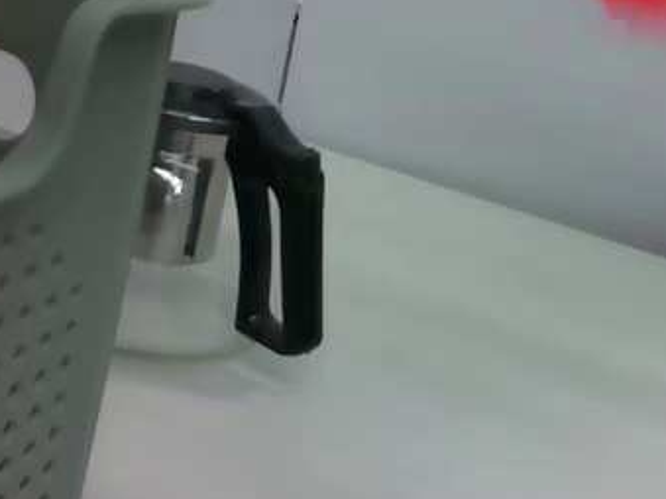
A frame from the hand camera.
Query: Please report the distance between the lens and the spot at pixel [476, 305].
[A] 0.985 m
[B] 0.695 m
[C] 1.395 m
Result: [B] 0.695 m
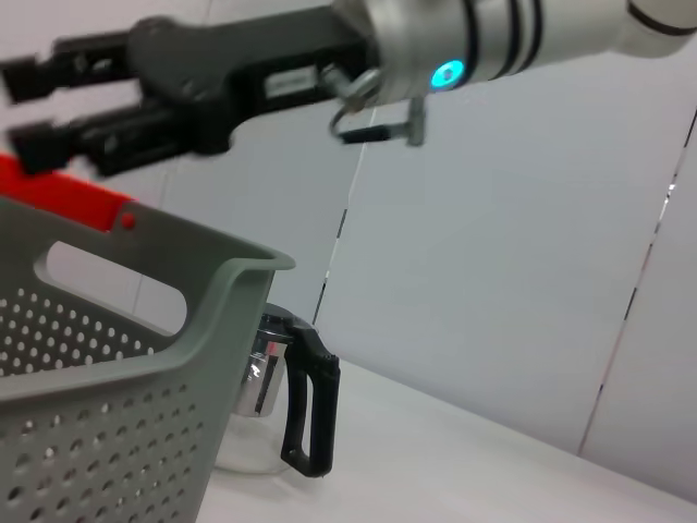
Query: Please report the distance between the lens and the spot at pixel [319, 272].
[A] 0.215 m
[B] 0.450 m
[C] 0.942 m
[D] 0.103 m
Result: [C] 0.942 m
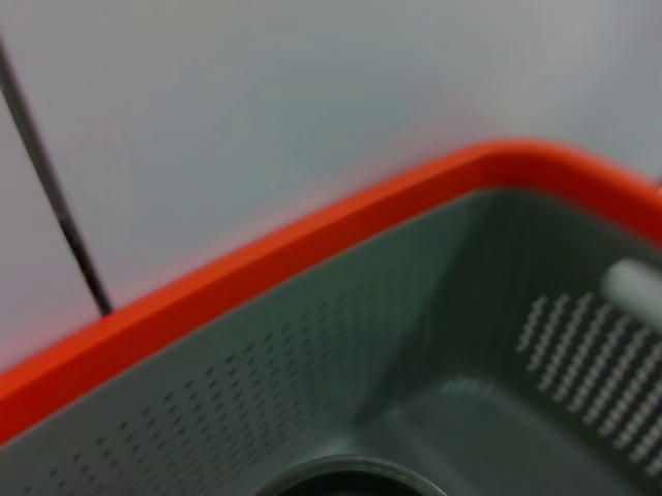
Query: Please report the distance between the lens and the spot at pixel [401, 133].
[A] 1.137 m
[B] 0.558 m
[C] 0.135 m
[D] 0.274 m
Result: [D] 0.274 m
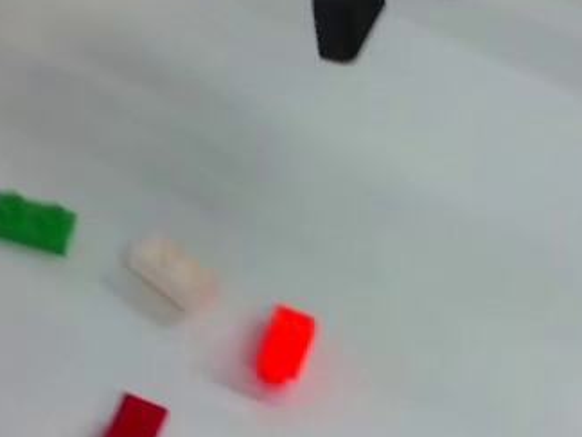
Query: Please report the distance between the lens and the spot at pixel [241, 333].
[A] 0.837 m
[B] 0.572 m
[C] 0.391 m
[D] 1.225 m
Result: [C] 0.391 m
